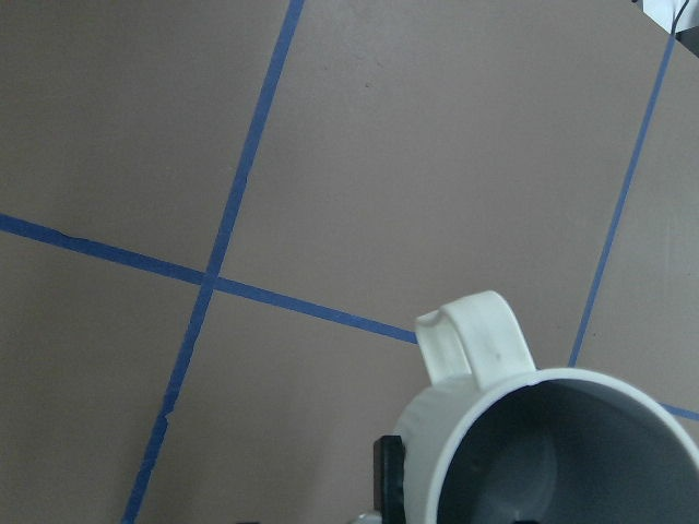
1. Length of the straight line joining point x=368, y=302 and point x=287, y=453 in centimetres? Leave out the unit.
13.9
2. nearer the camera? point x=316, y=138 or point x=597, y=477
point x=597, y=477
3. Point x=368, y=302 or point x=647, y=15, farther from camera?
point x=647, y=15
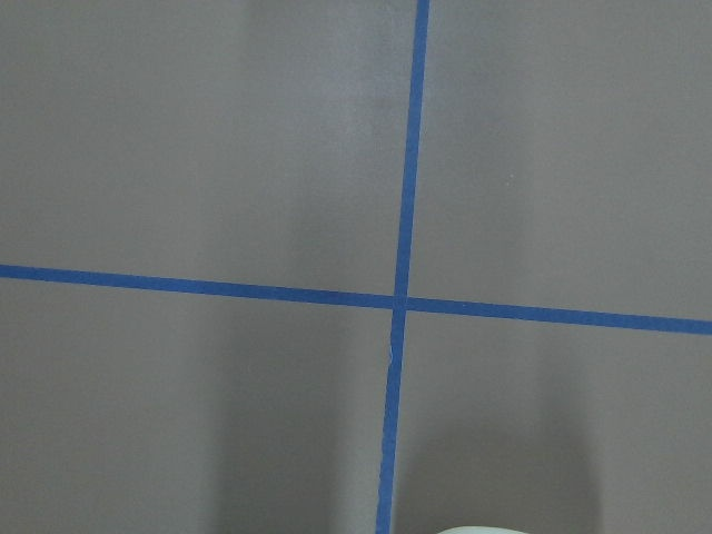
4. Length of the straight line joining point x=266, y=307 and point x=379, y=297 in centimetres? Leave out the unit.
8.6
